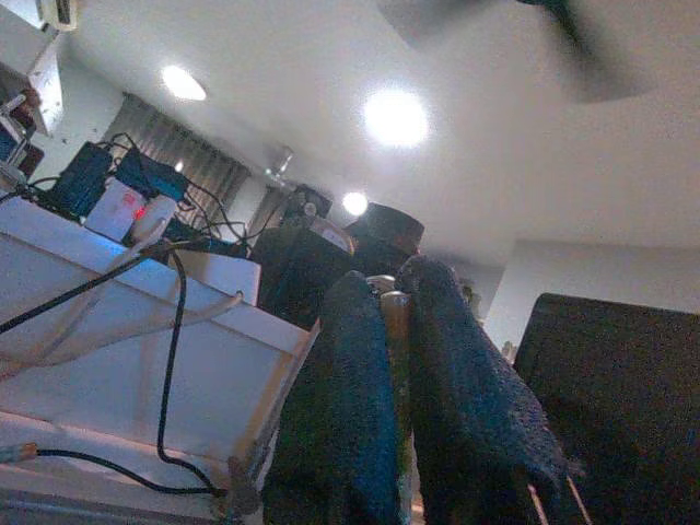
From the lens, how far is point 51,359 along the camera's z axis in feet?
1.435

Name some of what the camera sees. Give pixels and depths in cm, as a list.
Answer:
- thin brownish rod (392, 318): 8.5 cm

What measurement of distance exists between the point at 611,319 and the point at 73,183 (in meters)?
0.690

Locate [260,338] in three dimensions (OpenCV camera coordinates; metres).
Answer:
(-0.113, 0.088, 0.536)

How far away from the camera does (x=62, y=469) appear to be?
44.0cm

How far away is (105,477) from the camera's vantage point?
1.509 feet

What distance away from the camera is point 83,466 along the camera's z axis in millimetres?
453

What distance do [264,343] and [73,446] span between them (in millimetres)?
221

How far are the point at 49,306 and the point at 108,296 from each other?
0.078 meters

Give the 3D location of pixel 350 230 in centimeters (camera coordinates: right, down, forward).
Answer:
(-0.5, -6.6, 81.1)

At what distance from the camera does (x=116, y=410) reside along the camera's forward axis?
47.7 cm

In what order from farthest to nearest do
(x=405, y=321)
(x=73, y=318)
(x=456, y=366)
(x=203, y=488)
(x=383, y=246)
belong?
(x=383, y=246) > (x=203, y=488) > (x=73, y=318) > (x=405, y=321) > (x=456, y=366)

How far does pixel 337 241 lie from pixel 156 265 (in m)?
0.322

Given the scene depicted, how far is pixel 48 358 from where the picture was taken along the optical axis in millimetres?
436

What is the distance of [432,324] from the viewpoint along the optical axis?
74 mm

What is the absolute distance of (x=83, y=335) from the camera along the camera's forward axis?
1.469 feet

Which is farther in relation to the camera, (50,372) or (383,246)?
(383,246)

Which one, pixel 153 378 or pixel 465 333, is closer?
pixel 465 333
